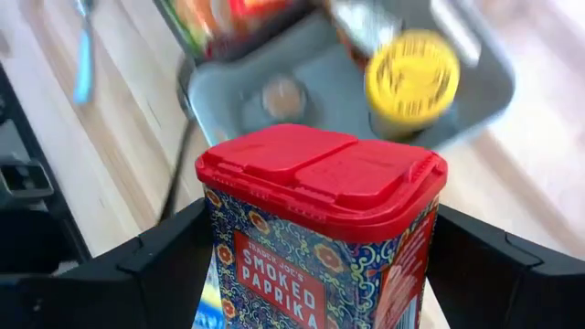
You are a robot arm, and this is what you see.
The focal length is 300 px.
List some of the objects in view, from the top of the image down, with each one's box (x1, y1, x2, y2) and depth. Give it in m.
- blue spoon: [74, 0, 93, 104]; 0.351 m
- gray plastic bin: [187, 0, 514, 148]; 0.254 m
- yellow lidded jar: [365, 30, 460, 139]; 0.160 m

